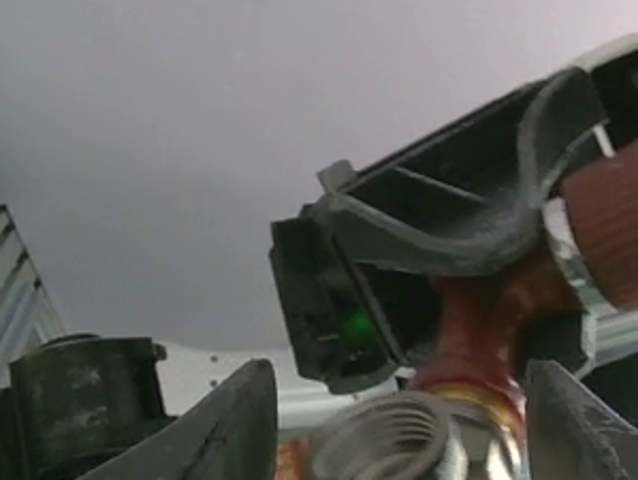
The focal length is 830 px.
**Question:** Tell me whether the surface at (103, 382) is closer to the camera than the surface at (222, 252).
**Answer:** yes

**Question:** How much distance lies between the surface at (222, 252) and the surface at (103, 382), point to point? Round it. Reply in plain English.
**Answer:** The surface at (222, 252) and the surface at (103, 382) are 14 inches apart.

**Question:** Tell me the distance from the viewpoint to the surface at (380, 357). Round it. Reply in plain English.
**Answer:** The surface at (380, 357) appears at a camera distance of 15 inches.

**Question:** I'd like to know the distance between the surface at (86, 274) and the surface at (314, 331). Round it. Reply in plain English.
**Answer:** The Euclidean distance from the surface at (86, 274) to the surface at (314, 331) measures 19 inches.

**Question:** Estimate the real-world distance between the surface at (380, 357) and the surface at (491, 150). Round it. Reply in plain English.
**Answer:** The distance separating the surface at (380, 357) and the surface at (491, 150) is roughly 6 inches.

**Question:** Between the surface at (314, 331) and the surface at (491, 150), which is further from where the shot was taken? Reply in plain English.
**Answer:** Given the surface at (491, 150) and the surface at (314, 331), the farther one from the lens is the surface at (314, 331).

